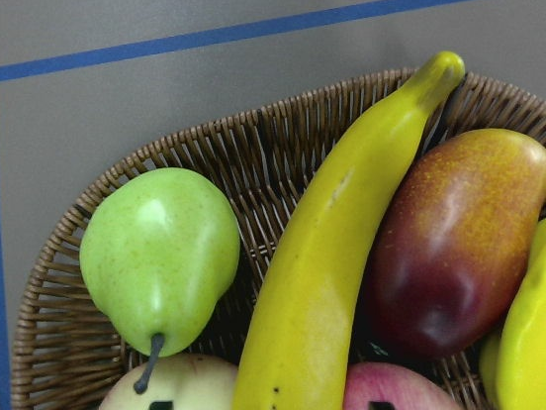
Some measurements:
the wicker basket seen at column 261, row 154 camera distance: 0.248 m
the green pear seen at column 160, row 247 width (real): 0.072 m
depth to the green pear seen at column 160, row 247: 0.183 m
